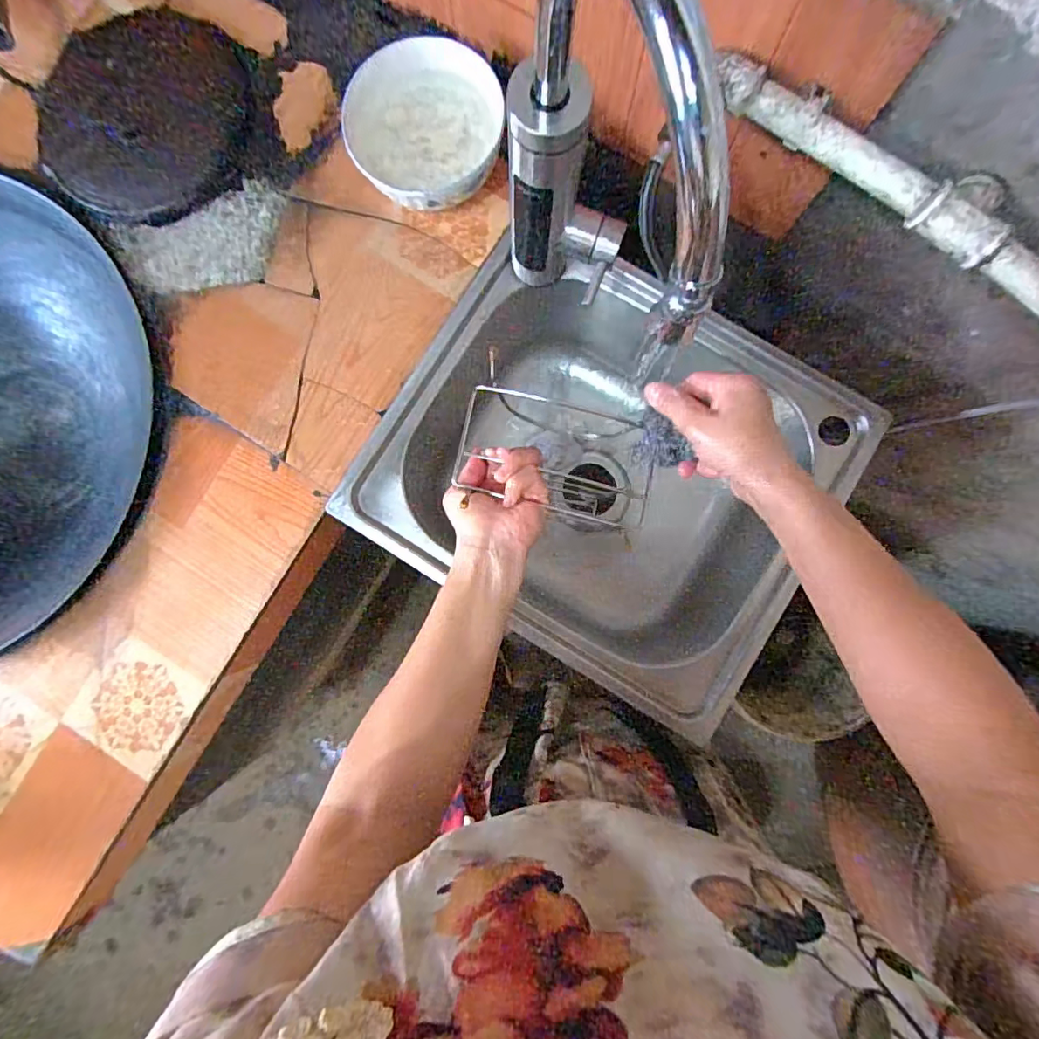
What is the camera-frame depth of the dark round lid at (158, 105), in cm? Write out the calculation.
Edges: (37, 116), (252, 116)
Real span parallel to the image plane ≈ 23.4 cm
Span in pixels = 252 - 37 = 215 px
Focal length ≈ 520 px
Distance from the camera = focal length · real span / span in pixels = 520 · 23.4 / 215 = 56.6 cm
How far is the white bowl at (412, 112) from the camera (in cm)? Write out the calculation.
Edges: (422, 35), (422, 211)
Real span parallel to the image plane ≈ 17.6 cm
Span in pixels = 211 - 35 = 176 px
Distance from the camera = focal length · real span / span in pixels = 520 · 17.6 / 176 = 52.0 cm
